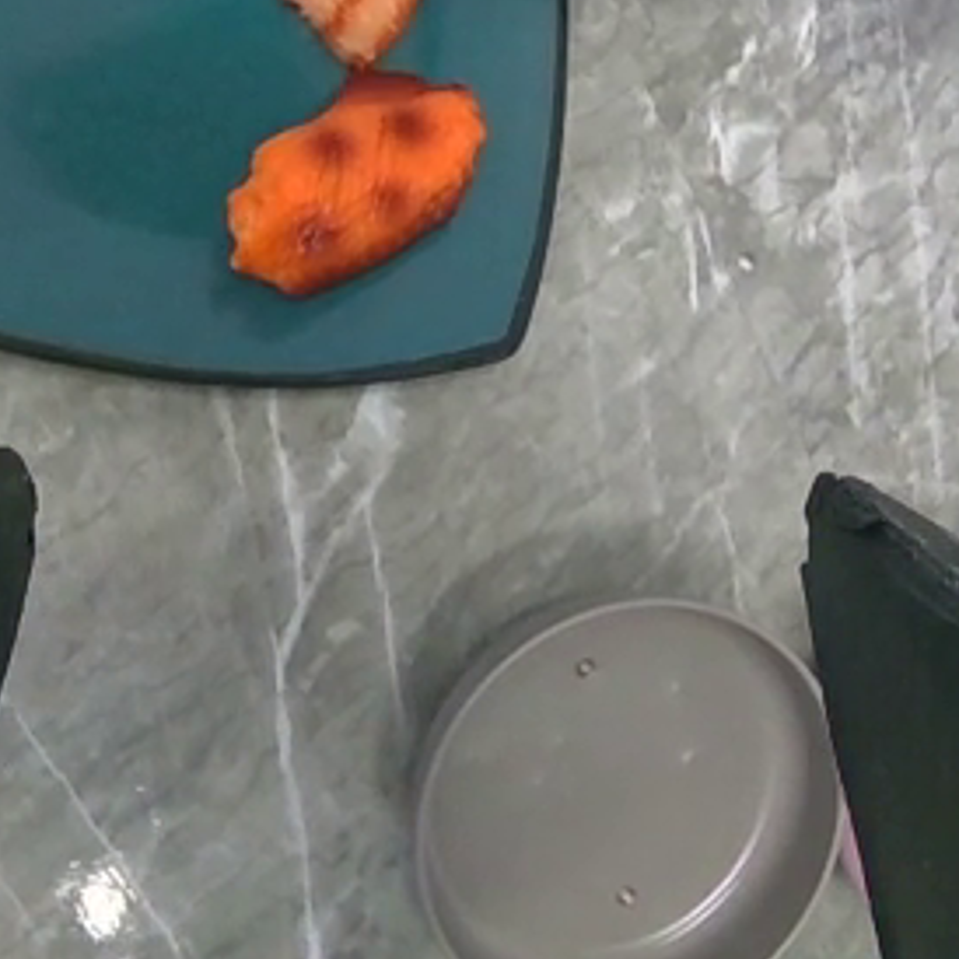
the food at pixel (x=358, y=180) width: 3.7 cm.
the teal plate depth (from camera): 32.1 cm.
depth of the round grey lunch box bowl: 35.6 cm.
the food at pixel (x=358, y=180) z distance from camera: 32.8 cm.
